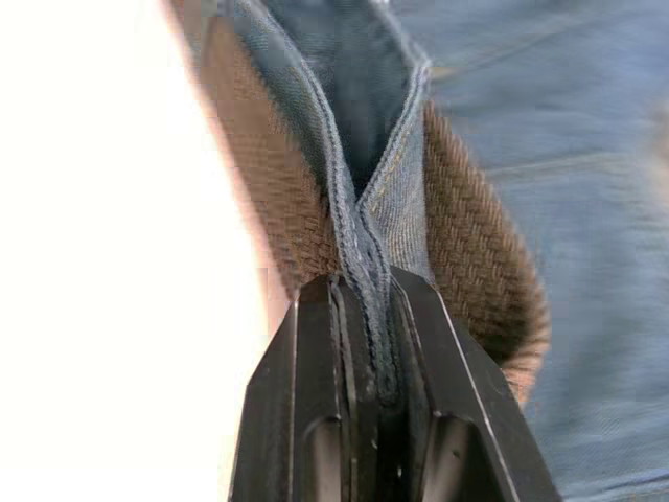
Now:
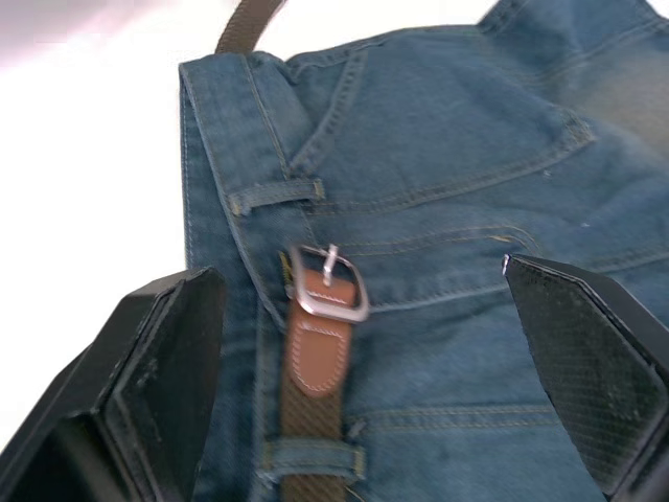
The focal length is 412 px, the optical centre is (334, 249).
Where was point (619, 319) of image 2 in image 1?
on the gripper
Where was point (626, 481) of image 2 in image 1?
on the gripper
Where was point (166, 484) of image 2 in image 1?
on the gripper
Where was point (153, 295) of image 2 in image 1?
on the gripper
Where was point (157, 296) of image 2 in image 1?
on the gripper
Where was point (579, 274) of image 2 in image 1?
on the gripper
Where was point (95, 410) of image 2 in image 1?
on the gripper
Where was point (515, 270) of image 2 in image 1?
on the gripper
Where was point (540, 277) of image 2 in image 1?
on the gripper
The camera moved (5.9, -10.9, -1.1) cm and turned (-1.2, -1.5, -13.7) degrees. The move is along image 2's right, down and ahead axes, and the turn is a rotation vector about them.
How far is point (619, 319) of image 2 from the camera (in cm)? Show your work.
Same point in image 1: it moves with the camera, so can't triangulate
Depth ≈ 6.3 cm
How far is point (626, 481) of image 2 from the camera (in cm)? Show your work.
Same point in image 1: it moves with the camera, so can't triangulate
Depth ≈ 6.2 cm
